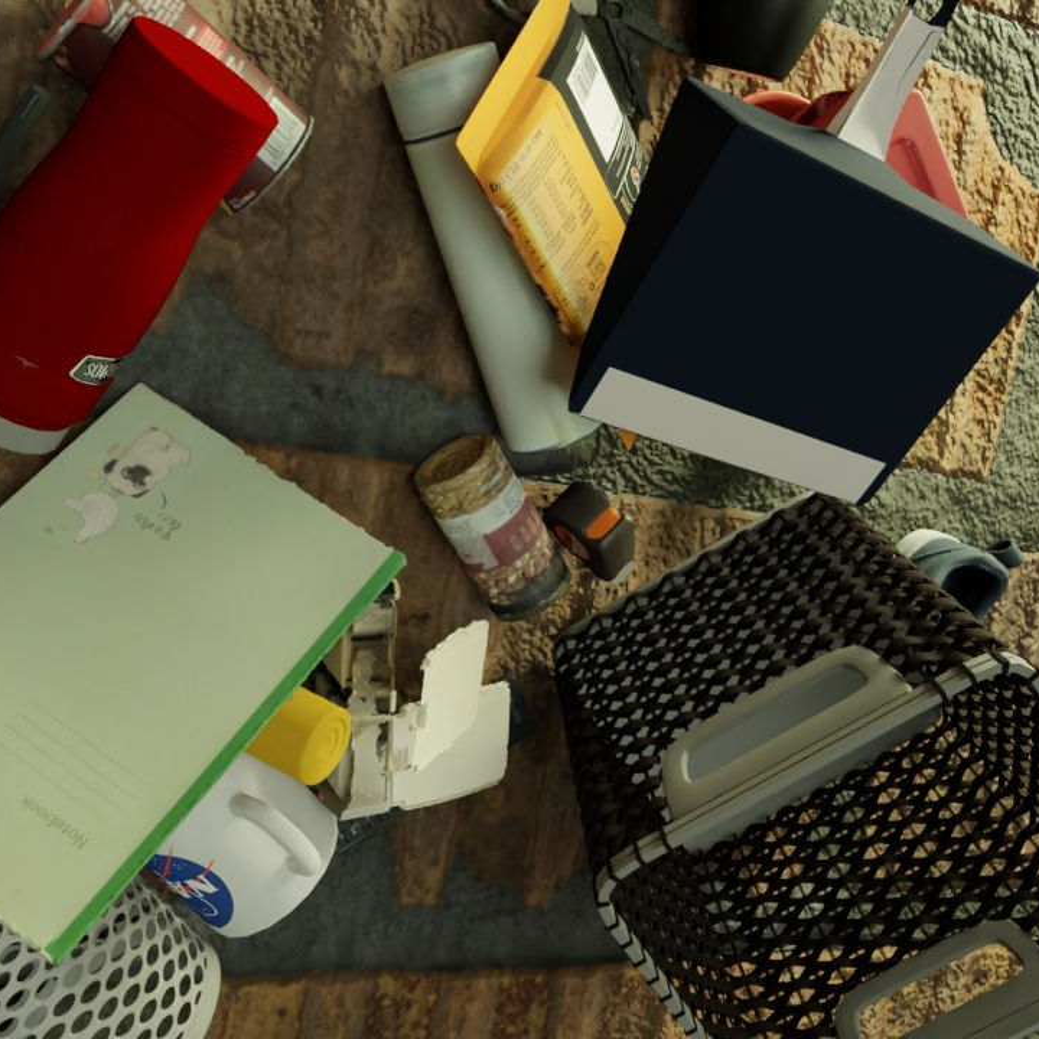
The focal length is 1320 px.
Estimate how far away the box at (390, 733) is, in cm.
72.8
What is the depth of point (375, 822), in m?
0.824
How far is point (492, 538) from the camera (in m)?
0.777
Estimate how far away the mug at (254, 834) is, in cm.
73.0
